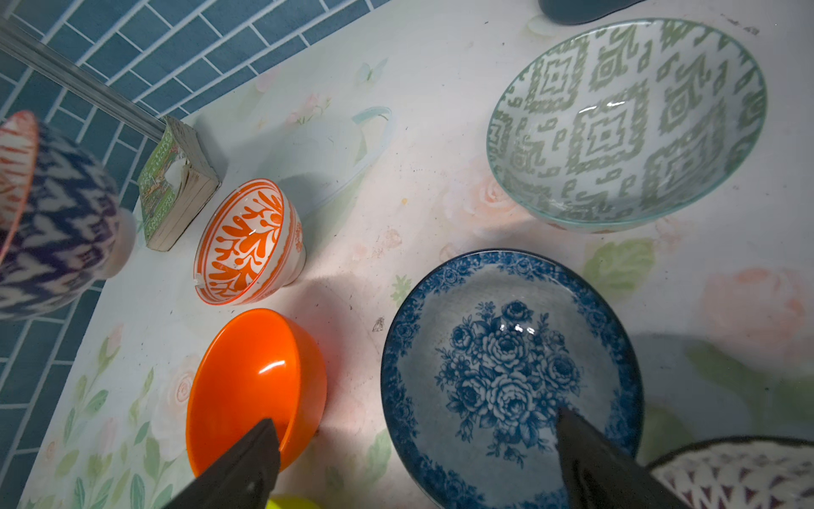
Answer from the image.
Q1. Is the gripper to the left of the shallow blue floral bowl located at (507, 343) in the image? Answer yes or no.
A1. Yes.

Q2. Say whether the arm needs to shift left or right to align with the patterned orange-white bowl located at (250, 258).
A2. Easy: left.

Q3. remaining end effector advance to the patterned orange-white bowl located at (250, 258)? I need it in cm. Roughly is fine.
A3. Roughly 20 cm.

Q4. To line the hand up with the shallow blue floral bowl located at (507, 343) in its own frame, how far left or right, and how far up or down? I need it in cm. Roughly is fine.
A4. The in-plane displacement from the gripper axis to the shallow blue floral bowl located at (507, 343) amounts to 6 cm to the right and 3 cm down.

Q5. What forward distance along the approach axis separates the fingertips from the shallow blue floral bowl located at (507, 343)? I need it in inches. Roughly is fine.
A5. 3 in or so.

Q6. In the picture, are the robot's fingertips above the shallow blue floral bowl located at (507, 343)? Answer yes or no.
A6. No.

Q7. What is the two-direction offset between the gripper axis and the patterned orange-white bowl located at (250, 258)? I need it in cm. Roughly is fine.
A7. Go 16 cm to the left and 4 cm down.

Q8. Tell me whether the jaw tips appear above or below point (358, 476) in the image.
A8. In the image, the jaw tips are above point (358, 476).

